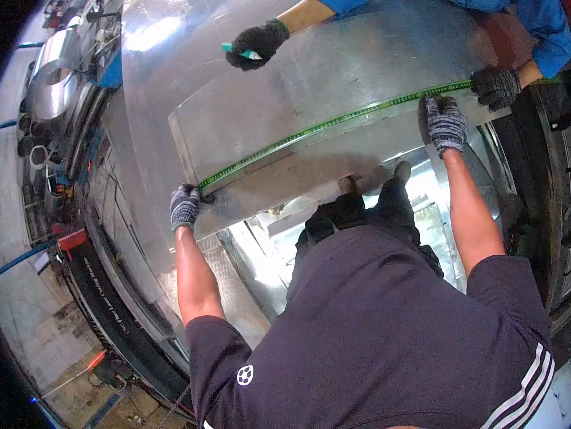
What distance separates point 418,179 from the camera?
1.140 meters

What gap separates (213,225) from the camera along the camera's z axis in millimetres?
637

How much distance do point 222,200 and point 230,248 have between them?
4.242 ft

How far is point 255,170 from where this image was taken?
1.815 feet

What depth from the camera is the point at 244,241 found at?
5.661 feet

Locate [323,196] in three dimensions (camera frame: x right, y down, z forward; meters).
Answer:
(0.249, -0.122, 1.438)

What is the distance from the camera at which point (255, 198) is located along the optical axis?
57.6 cm

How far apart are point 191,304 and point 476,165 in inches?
68.55

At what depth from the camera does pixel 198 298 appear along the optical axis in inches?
14.77

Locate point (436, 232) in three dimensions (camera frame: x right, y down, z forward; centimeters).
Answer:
(100.1, 12.9, 121.1)

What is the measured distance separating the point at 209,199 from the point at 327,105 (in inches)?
16.14

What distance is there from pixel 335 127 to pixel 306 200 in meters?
0.985

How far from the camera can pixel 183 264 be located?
42.6 cm

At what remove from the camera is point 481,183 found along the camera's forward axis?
107.8 centimetres

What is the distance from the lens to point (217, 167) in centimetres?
58.5

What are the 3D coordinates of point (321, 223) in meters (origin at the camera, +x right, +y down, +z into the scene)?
(0.098, 0.025, 0.596)

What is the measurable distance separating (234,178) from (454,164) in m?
0.537

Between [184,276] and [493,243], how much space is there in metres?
0.595
